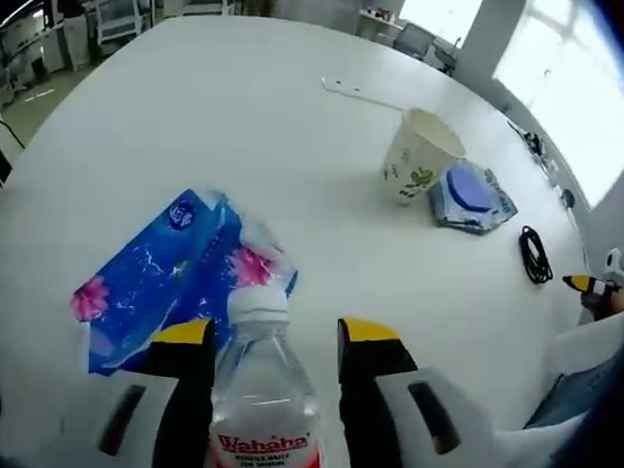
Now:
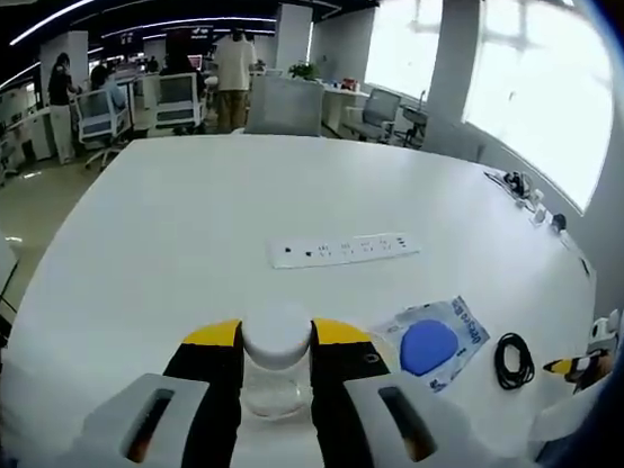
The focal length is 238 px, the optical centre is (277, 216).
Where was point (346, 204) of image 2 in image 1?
[385, 77]
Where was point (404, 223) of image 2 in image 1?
[437, 107]
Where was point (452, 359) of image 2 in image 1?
[487, 213]
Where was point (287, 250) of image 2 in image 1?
[338, 82]
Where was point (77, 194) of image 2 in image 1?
hidden
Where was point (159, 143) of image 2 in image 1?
[199, 18]
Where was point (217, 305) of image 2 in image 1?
[274, 103]
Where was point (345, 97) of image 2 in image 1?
[378, 24]
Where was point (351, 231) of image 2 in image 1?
[392, 92]
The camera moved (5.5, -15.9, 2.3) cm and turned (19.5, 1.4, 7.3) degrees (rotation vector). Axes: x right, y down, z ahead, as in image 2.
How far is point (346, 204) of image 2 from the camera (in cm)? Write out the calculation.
Match in image 1: (385, 77)
Lens distortion: too large to triangulate
Depth ≈ 51.6 cm
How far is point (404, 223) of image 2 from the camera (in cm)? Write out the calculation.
Match in image 1: (437, 107)
Lens distortion: too large to triangulate
Depth ≈ 48.0 cm
